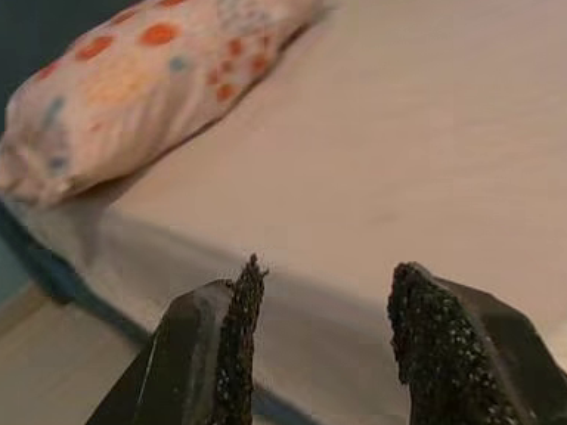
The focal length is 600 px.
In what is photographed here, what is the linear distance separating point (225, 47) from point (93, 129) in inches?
9.96

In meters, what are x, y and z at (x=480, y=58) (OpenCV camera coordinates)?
(0.276, -0.215, 0.866)

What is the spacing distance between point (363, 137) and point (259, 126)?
0.181 m

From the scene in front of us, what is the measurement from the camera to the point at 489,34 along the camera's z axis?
905mm

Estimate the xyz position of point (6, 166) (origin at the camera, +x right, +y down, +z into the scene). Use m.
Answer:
(-0.501, -0.083, 1.076)

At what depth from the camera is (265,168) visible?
81.3 centimetres

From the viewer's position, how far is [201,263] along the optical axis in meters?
0.757

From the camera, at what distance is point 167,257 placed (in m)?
0.811

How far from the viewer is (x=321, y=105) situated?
2.942 ft

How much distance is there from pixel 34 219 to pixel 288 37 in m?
0.567

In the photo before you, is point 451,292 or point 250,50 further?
point 250,50

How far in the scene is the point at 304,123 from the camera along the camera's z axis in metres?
0.869

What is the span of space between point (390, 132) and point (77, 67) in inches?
19.42

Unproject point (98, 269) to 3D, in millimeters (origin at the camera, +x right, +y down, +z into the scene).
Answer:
(-305, 94, 978)

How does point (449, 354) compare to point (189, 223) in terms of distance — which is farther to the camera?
point (189, 223)

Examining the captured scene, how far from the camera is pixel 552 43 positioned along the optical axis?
0.847 m

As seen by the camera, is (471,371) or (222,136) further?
(222,136)

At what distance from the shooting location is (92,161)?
0.845 m

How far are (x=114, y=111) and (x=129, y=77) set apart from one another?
60mm

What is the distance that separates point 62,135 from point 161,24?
240 mm

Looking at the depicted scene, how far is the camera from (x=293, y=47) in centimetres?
110.6
